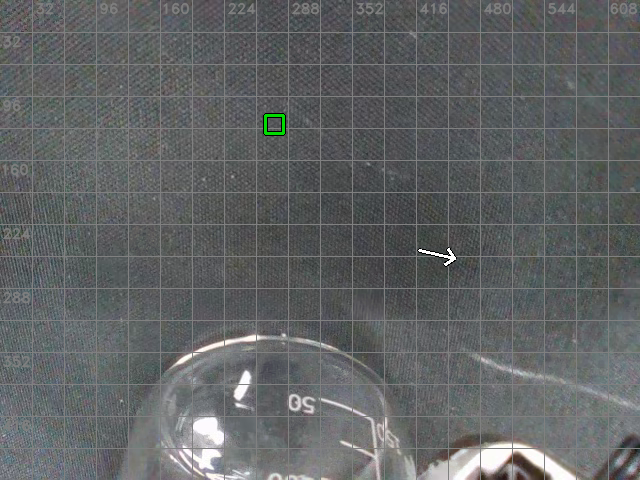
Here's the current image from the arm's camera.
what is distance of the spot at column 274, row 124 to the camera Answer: 117 millimeters
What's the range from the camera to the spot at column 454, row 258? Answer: 129 millimeters
